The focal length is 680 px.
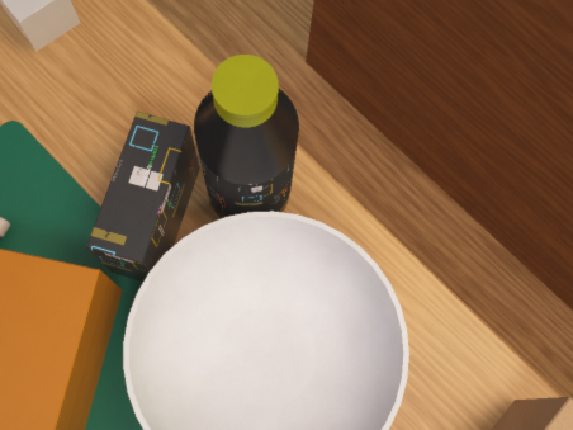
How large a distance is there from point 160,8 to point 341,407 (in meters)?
0.959

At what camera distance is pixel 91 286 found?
1.187ft

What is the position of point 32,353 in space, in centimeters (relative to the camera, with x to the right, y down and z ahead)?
(-13.2, 7.2, 35.1)

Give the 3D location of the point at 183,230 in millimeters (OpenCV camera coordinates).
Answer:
(-67, 10, 440)

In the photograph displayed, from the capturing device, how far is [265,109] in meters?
0.306

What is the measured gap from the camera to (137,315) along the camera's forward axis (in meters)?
0.369

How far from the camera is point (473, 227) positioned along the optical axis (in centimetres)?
110.2

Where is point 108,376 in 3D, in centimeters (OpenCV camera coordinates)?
(-10.9, 9.8, 41.1)

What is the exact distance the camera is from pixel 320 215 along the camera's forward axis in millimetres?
446

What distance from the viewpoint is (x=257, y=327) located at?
0.419m

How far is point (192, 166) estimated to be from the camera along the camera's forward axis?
1.388 feet

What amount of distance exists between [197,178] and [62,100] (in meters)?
0.106

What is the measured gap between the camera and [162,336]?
39.4cm

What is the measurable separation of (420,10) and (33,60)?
50.6 centimetres

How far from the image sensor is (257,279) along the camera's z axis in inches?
16.59
